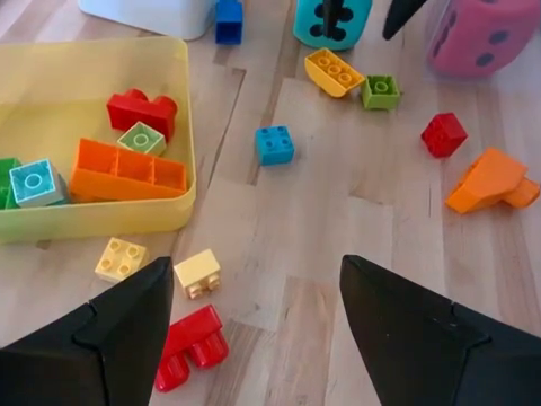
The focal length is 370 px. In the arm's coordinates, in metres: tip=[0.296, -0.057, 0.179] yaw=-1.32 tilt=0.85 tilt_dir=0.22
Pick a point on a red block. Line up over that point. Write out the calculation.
Red block: pixel (192, 346)
Going straight down, the gripper lands at: (232, 354)
Offset right in the picture: about -0.030 m
Offset up in the picture: about 0.001 m
Picture right, in the arm's axes = (cos(yaw), sin(yaw)) = (cos(-1.32), sin(-1.32)) = (0.248, -0.969)
Picture up, in the arm's axes = (-sin(yaw), cos(yaw)) = (0.969, 0.248)
Move = offset right * picture right + offset up * picture up = -0.030 * (0.248, -0.969) + 0.001 * (0.969, 0.248) = (-0.006, 0.029) m
Goal = tip + move = (0.296, -0.057) + (-0.006, 0.029) = (0.290, -0.028) m
Distance to move = sqrt((-0.006)^2 + 0.029^2) = 0.030 m
Lined up already (within 0.02 m)? 0.030 >= 0.02, so no
